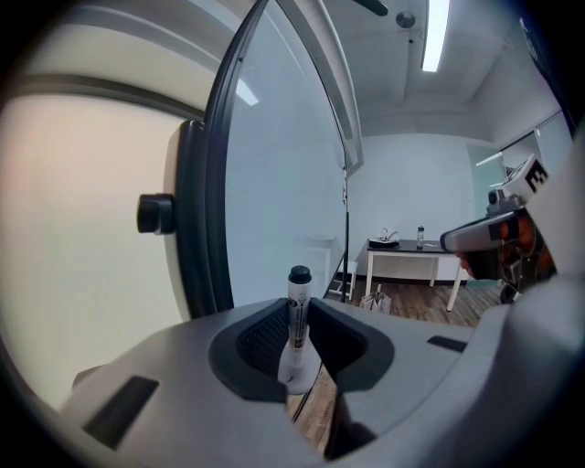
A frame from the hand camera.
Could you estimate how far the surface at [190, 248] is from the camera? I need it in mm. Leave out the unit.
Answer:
68
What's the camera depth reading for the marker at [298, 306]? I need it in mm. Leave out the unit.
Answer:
95
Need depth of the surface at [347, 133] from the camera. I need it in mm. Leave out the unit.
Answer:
2095
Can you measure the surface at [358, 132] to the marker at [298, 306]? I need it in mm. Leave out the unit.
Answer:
1737
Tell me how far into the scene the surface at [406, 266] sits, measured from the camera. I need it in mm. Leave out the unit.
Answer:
1876
